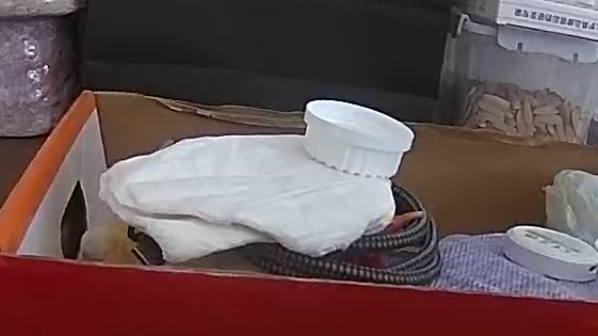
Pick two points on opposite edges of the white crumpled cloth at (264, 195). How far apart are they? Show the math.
Real size ~ 10.1 cm
Edge pixels: (106, 204), (391, 189)
Size in the image = sqrt((391 - 106)**2 + (204 - 189)**2) = 285 px
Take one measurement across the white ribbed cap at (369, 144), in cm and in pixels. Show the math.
Real size ~ 3.7 cm
Edge pixels: (305, 125), (404, 155)
Size in the image = sqrt((404 - 305)**2 + (155 - 125)**2) = 103 px
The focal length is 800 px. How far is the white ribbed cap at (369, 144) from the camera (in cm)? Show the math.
Depth = focal length * real size / size in the image = 800 * 3.7 / 103 = 28.7 cm
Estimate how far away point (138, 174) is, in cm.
26.1
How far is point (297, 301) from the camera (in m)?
0.206
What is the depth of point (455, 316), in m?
0.213
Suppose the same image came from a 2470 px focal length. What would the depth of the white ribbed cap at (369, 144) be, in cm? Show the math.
Depth = focal length * real size / size in the image = 2470 * 3.7 / 103 = 88.7 cm
